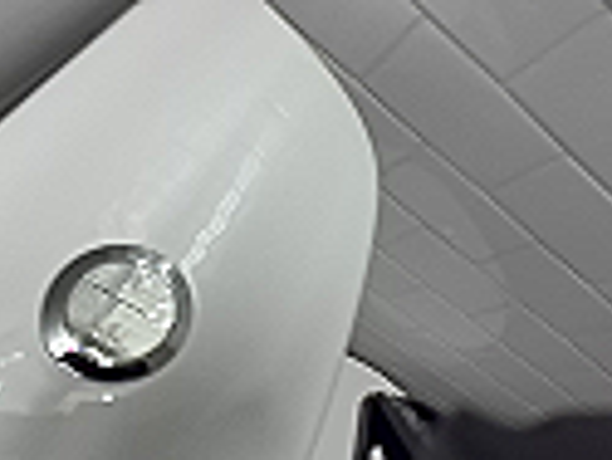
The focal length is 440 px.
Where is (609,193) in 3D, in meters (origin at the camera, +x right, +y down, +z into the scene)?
(0.229, -0.028, 0.326)

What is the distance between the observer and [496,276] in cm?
45.1

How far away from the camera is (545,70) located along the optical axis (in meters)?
0.283

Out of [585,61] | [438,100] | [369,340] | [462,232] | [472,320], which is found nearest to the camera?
[585,61]

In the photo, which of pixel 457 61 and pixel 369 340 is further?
pixel 369 340

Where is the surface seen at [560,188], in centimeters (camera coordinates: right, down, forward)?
(20.1, -3.3, 34.2)

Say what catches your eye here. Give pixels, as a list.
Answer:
- flush button (115, 310)

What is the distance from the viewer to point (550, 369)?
55.3cm

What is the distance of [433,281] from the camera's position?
500mm

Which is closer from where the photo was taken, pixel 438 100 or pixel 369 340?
pixel 438 100

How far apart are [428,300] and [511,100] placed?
0.945 feet

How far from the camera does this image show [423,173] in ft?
1.269

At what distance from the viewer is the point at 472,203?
391mm

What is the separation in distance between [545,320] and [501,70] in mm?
304

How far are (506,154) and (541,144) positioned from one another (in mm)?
26

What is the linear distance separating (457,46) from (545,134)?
9.2 cm

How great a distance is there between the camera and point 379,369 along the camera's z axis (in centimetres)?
72.6

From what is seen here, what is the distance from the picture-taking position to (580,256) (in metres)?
0.384
